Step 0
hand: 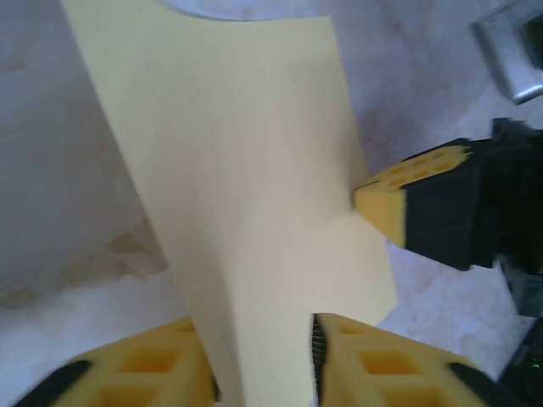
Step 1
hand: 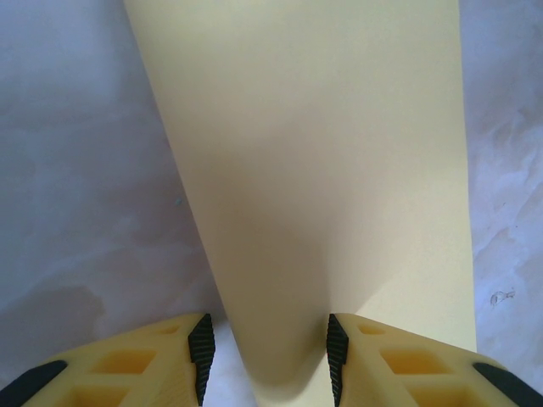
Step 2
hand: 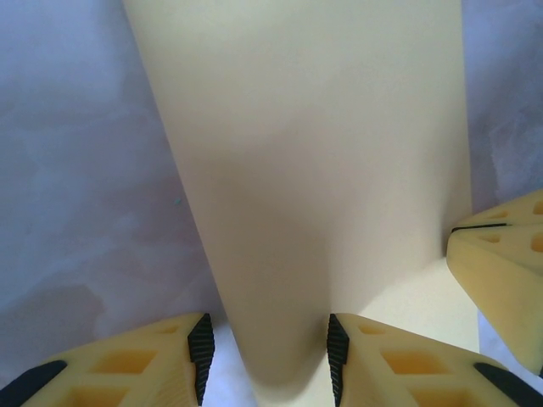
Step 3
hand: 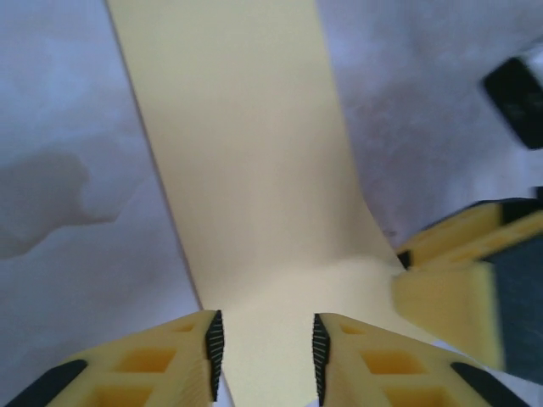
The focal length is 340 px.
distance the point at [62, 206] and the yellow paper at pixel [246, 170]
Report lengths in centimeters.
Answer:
6.7
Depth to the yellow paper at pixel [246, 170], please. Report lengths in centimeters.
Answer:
13.8
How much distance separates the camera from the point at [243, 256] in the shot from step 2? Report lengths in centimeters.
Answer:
9.2
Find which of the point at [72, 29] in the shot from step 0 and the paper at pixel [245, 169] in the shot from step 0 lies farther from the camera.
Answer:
paper at pixel [245, 169] in the shot from step 0
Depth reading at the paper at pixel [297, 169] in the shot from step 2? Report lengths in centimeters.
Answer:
9.1
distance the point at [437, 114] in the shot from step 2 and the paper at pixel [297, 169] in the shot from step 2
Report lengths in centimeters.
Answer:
4.9
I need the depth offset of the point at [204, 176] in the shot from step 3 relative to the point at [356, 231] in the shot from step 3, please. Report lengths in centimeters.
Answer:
-4.3
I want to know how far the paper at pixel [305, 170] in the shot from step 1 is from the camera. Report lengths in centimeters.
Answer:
9.2
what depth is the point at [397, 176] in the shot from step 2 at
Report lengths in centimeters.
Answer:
10.2
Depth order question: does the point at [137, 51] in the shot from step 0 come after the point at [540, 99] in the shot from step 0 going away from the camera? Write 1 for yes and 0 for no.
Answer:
0
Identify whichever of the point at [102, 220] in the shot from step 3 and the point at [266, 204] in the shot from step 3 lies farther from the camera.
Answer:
point at [266, 204] in the shot from step 3
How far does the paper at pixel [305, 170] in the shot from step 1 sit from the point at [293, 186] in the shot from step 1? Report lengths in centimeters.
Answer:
0.6
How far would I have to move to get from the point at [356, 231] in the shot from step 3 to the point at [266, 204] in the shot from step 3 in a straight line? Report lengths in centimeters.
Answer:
5.6
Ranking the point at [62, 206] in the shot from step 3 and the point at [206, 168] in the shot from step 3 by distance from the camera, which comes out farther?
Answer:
point at [206, 168] in the shot from step 3
